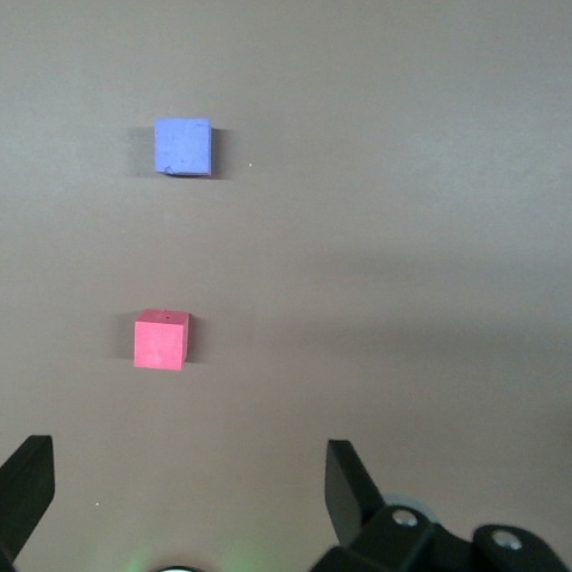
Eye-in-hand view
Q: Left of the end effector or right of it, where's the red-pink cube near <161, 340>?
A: left
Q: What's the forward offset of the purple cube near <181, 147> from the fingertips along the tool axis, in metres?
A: roughly 0.372 m
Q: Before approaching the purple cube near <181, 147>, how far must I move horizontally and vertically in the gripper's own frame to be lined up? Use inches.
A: 1.3 in to the left, then 7.6 in up
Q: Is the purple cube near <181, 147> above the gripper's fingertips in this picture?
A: yes
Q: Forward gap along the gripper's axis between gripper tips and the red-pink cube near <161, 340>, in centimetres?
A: roughly 40.3 cm
